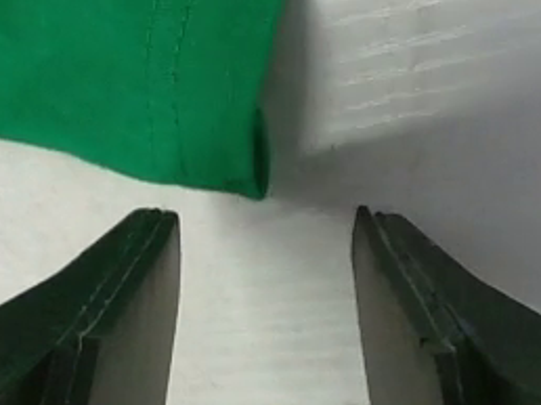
(1) For this image, determine the depth of the spot at (426, 328). In cm, please. Leave out the unit.
Solution: 9.2
(2) Depth of the spot at (112, 309) from the viewer (cm)? Leave out the unit.
Solution: 10.0
(3) What's the camera depth reading for the spot at (414, 171) (cm)? Leave out the unit.
Solution: 14.2
(4) How far are the spot at (420, 307) and the spot at (414, 171) from each other (cm)? Leave out the unit.
Solution: 4.8
(5) The spot at (456, 74) — depth (cm)? Leave out the unit.
Solution: 13.0
